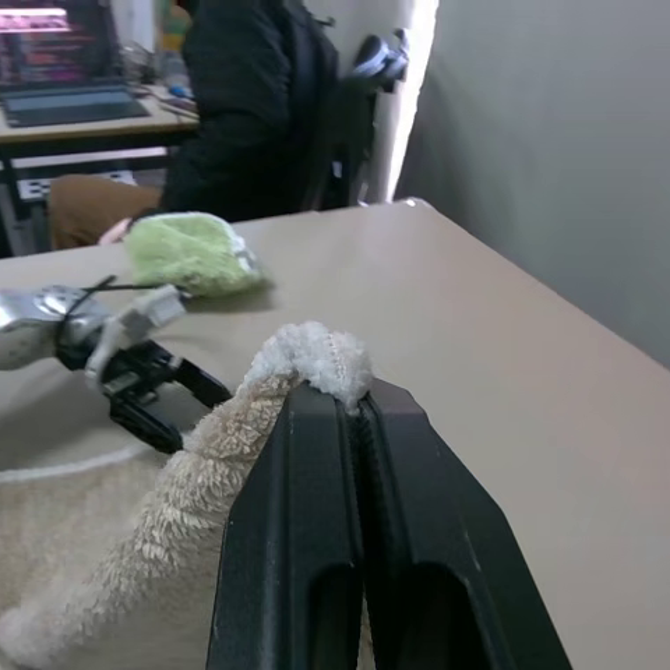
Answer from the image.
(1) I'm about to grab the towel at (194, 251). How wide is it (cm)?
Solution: That'd be about 14.0 cm.
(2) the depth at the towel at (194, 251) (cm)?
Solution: I'd estimate 61.1 cm.
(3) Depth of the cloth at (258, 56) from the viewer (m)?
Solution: Estimated at 0.890 m.
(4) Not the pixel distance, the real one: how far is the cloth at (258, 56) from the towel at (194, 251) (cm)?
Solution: Roughly 46.2 cm in a straight line.
